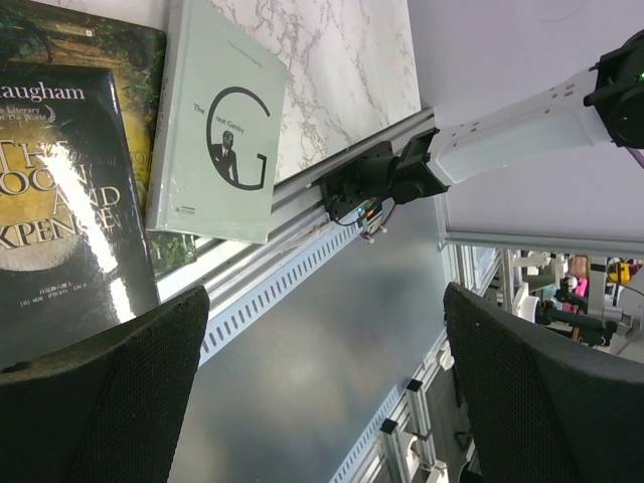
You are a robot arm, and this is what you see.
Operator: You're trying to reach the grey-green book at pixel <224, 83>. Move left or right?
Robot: left
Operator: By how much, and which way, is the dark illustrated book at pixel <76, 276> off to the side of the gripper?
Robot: left: 7.4 inches
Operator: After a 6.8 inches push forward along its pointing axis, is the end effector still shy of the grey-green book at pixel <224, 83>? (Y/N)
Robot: Y
